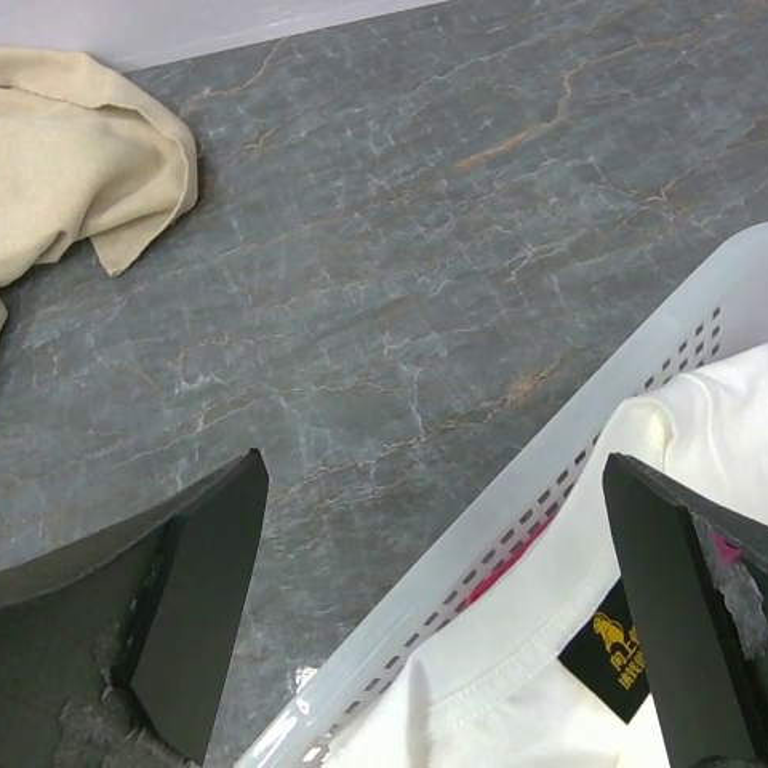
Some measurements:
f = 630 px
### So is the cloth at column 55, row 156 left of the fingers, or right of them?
left

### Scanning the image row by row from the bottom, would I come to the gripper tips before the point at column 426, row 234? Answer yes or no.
yes

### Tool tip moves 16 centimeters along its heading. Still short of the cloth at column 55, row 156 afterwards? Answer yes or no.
yes

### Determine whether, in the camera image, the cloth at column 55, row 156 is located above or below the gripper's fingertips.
above

